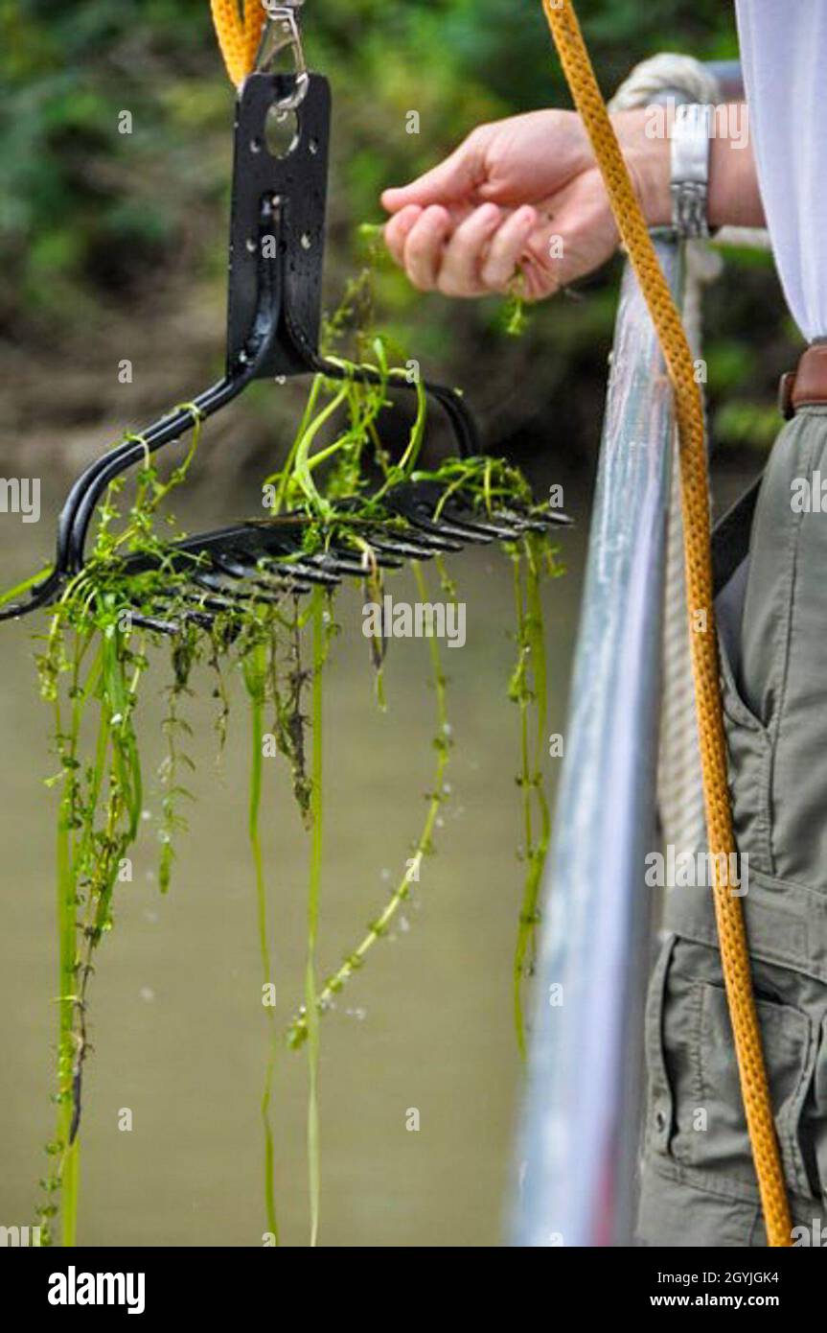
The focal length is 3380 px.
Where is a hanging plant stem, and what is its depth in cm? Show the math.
Pixel: (264, 942)
Opposite edges: (253, 648), (274, 1240)
Apparent size = sqrt((274 - 253)^2 + (1240 - 648)^2) = 592 px
True size: about 30.4 cm
Depth = focal length * true size / apparent size = 3380 * 30.4 / 592 = 173.6 cm
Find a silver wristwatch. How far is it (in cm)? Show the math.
Pixel: (691, 168)
Opposite edges: (689, 239), (693, 103)
Apparent size = sqrt((693 - 689)^2 + (239 - 103)^2) = 136 px
True size: about 7.4 cm
Depth = focal length * true size / apparent size = 3380 * 7.4 / 136 = 183.9 cm
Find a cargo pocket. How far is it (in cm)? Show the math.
Pixel: (714, 1073)
Opposite edges: (672, 940), (754, 1185)
Apparent size = sqrt((754 - 672)^2 + (1185 - 940)^2) = 258 px
True size: about 12.6 cm
Depth = focal length * true size / apparent size = 3380 * 12.6 / 258 = 165.1 cm
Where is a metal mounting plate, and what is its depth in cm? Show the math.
Pixel: (287, 221)
Opposite edges: (274, 375), (286, 76)
Apparent size = sqrt((286 - 274)^2 + (375 - 76)^2) = 299 px
True size: about 14.5 cm
Depth = focal length * true size / apparent size = 3380 * 14.5 / 299 = 163.9 cm
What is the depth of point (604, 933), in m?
1.15
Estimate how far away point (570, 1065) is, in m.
1.10
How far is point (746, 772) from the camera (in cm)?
161.7
